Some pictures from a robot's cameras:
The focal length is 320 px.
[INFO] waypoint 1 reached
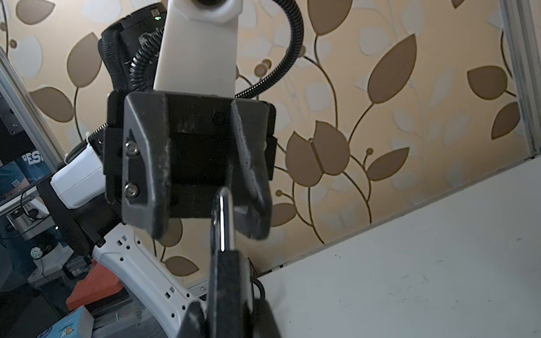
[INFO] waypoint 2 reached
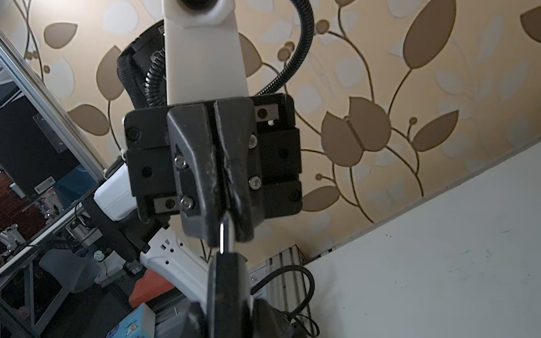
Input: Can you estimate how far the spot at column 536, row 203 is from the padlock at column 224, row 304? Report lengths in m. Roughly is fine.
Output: 0.68 metres
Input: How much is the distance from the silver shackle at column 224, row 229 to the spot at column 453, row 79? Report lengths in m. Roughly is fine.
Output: 0.74 metres
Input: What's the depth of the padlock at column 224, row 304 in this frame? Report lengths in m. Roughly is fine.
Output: 0.09 metres
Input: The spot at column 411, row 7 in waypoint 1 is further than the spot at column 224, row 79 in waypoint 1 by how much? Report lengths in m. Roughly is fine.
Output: 0.50 metres
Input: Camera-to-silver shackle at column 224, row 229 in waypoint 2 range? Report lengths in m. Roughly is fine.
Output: 0.11 metres
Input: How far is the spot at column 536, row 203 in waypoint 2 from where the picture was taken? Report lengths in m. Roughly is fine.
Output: 0.60 metres
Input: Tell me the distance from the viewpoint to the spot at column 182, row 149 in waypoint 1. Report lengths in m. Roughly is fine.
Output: 0.18 metres
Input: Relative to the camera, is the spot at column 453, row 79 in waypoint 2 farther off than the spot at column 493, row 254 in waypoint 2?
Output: Yes
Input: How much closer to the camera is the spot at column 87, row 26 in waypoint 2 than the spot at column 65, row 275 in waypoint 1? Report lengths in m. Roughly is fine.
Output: 0.60 metres
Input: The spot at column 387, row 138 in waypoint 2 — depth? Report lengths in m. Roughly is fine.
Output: 0.75 metres
